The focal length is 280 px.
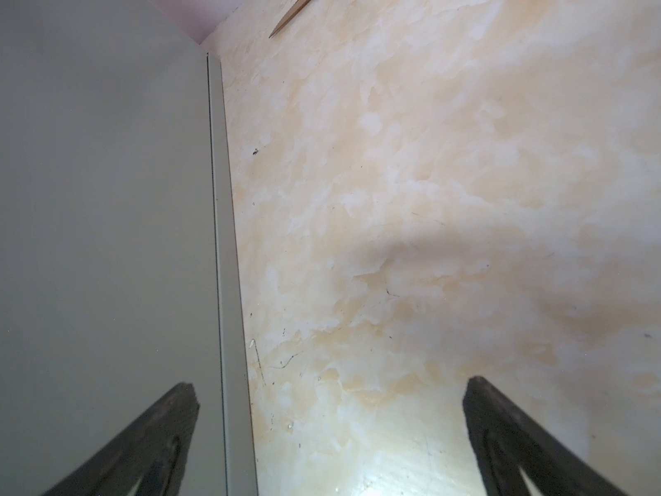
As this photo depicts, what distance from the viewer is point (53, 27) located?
8.58 inches

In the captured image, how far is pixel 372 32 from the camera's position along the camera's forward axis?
226mm

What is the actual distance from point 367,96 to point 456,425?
0.676 ft

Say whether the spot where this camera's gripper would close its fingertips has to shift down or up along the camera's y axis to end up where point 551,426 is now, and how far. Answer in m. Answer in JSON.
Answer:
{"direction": "down", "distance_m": 0.018}

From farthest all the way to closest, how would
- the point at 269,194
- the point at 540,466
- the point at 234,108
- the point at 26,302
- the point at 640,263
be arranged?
the point at 234,108, the point at 269,194, the point at 26,302, the point at 640,263, the point at 540,466

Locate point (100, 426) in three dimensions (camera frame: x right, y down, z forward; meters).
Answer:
(-0.116, 0.084, 0.143)

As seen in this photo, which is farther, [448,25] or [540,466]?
[448,25]

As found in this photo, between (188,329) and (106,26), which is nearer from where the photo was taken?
(188,329)

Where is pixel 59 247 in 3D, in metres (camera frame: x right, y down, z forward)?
(-0.158, -0.001, 0.160)

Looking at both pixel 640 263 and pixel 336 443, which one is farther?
pixel 336 443

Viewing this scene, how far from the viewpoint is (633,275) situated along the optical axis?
0.348 ft

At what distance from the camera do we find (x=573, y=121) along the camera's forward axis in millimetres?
128

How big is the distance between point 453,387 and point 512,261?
6.2 cm

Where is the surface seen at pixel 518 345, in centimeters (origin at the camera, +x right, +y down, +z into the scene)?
(8.1, 3.9, 12.2)

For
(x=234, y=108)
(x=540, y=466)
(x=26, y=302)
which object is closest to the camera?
(x=540, y=466)

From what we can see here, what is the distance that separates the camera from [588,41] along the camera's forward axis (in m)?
0.132

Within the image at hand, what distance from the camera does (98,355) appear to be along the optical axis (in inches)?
6.08

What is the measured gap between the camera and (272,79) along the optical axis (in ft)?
1.008

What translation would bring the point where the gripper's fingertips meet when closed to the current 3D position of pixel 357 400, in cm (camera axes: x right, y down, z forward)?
(1.7, 3.4, 6.3)

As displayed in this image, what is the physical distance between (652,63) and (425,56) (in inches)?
4.46

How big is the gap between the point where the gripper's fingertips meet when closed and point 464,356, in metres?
0.074

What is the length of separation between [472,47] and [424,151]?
67 millimetres

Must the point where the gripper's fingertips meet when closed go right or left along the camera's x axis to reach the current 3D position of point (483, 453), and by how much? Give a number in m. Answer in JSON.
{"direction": "right", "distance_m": 0.049}

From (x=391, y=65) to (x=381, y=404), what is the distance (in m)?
0.216

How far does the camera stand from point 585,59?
0.131 m

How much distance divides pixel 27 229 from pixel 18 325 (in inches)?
2.00

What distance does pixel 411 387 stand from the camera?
0.474ft
